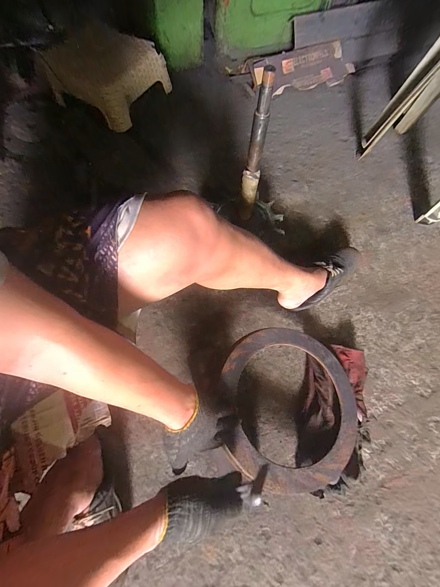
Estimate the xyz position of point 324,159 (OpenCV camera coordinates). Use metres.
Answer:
(0.415, -0.533, 1.008)

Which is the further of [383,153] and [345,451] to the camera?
[383,153]

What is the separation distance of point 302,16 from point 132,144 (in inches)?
37.61

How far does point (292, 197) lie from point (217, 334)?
1.898 ft

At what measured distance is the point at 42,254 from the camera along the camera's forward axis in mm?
309

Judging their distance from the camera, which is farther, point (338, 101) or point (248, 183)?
point (338, 101)

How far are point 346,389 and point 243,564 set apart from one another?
445mm

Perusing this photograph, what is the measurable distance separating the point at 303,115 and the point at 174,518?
139.9cm

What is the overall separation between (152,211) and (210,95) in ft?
3.970

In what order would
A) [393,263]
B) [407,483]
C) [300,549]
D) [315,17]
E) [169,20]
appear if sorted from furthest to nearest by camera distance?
[315,17], [169,20], [393,263], [407,483], [300,549]

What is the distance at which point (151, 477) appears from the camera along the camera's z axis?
23.36 inches

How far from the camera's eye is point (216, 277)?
0.429 metres

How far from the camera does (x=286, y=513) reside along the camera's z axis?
57.8 centimetres

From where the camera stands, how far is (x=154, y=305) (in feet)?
2.427

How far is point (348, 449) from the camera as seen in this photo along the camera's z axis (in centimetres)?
57.9

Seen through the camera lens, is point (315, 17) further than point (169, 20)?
Yes

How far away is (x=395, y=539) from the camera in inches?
22.53

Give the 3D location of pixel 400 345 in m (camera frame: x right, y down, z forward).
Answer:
(0.527, 0.152, 0.739)

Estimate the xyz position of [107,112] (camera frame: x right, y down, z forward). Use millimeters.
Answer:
(-389, -627, 878)

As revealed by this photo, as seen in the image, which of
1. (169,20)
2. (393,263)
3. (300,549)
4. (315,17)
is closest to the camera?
(300,549)

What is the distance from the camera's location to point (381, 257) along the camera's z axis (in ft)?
2.806

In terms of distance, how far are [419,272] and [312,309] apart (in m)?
0.409

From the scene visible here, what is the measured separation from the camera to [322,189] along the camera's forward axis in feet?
3.112
